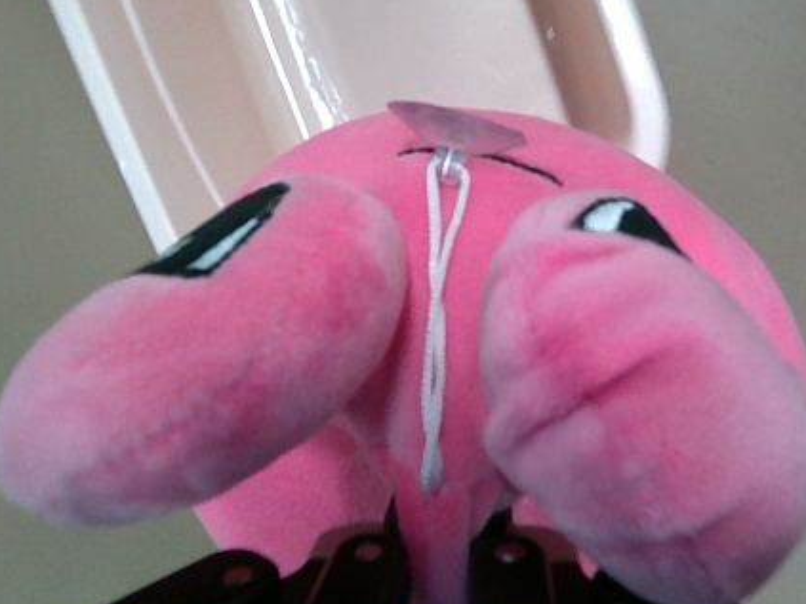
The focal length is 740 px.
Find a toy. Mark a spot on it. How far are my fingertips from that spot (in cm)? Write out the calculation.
Where the fingertips would meet: at (463, 500), depth ≈ 16.4 cm
Toy: at (462, 315), depth ≈ 13.0 cm
Ahead = object depth - fingertip depth = 13.0 - 16.4 = -3.4 cm
Right of the fingertips ≈ 0.2 cm
Down from the fingertips ≈ -4.5 cm
Total distance = √(ahead² + right² + down²) = √((-3.4)² + 0.2² + (-4.5)²) = 5.6 cm
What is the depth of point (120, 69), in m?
0.35
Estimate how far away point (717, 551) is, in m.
0.09
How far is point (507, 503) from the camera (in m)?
0.12
